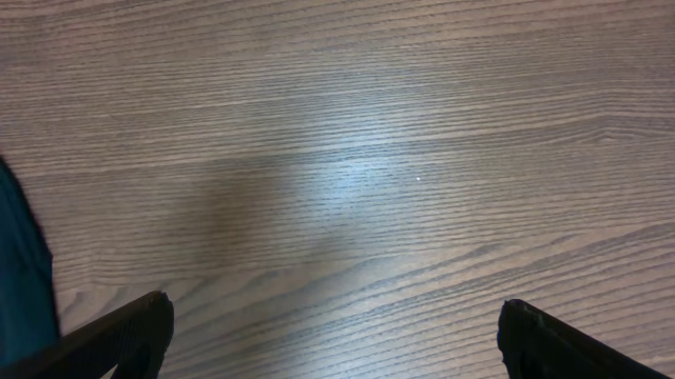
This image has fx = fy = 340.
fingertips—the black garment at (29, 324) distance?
0.282 metres
